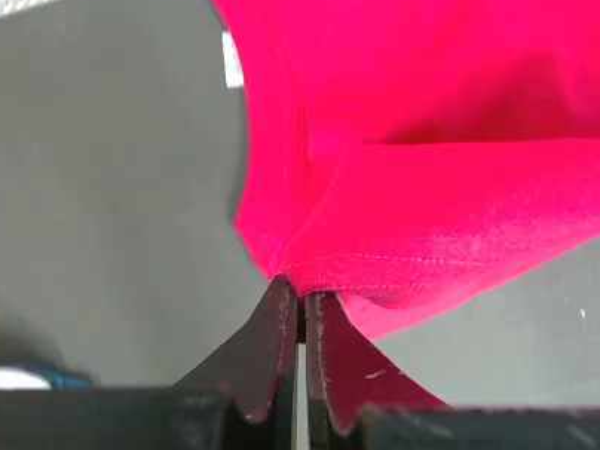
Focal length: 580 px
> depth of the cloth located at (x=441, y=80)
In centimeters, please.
Estimated at 26.7 centimeters.
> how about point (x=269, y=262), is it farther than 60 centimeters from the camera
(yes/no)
No
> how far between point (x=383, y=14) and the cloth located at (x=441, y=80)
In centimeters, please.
Approximately 4.0 centimeters.
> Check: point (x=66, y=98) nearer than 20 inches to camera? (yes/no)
Yes
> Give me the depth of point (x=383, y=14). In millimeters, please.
Maybe 259 millimeters.
